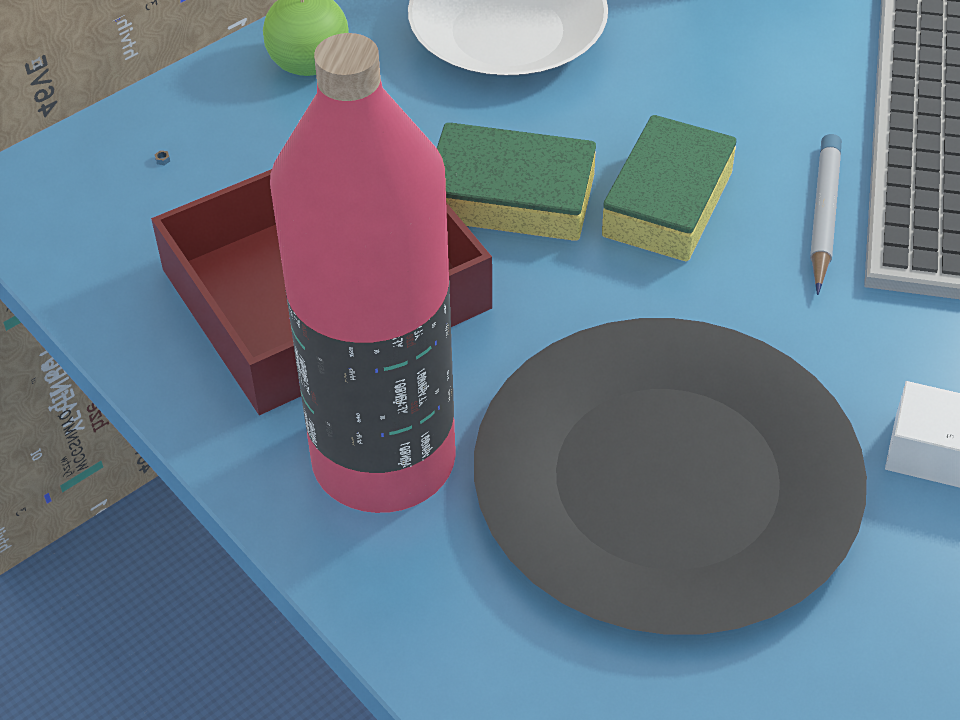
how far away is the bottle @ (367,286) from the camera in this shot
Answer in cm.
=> 84.1 cm
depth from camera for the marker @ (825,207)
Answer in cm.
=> 113.2 cm
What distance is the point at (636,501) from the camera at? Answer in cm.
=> 99.1 cm
